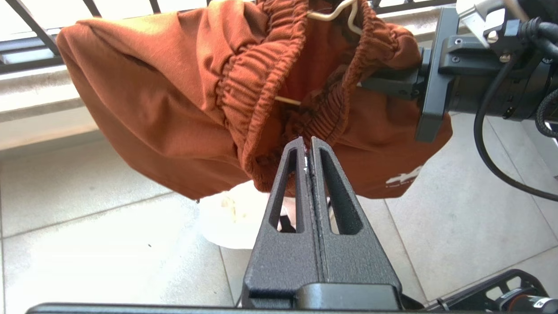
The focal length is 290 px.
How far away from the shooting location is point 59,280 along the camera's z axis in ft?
2.900

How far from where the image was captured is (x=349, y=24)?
22.0cm

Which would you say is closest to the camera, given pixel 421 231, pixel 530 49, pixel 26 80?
pixel 530 49

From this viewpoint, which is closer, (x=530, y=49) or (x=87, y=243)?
(x=530, y=49)

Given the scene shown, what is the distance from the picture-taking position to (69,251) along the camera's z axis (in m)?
0.912

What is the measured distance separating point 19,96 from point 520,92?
3.329ft

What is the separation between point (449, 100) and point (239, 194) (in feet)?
1.648

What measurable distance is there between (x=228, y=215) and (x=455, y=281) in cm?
89.1

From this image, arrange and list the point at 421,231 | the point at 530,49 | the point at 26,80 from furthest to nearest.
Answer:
the point at 421,231 > the point at 26,80 > the point at 530,49

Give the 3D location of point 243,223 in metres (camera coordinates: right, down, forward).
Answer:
(-0.081, 0.153, 0.664)

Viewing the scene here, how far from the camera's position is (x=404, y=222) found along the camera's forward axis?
1077 millimetres

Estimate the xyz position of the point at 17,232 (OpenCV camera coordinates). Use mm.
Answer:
(-829, 241, 911)

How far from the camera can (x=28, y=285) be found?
87.0cm

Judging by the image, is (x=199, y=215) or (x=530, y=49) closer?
(x=530, y=49)

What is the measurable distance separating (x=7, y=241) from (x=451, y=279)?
148.2 centimetres

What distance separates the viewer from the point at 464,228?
1.096 meters

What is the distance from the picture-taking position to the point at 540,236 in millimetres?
1120

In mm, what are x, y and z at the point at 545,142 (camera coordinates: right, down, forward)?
(1130, -60, 1210)

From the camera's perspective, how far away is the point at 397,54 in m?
0.228

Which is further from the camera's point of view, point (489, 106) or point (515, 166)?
point (515, 166)

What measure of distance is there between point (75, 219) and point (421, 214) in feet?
4.005

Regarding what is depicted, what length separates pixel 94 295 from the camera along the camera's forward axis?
0.883 metres

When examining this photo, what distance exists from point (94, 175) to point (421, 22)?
50.03 inches
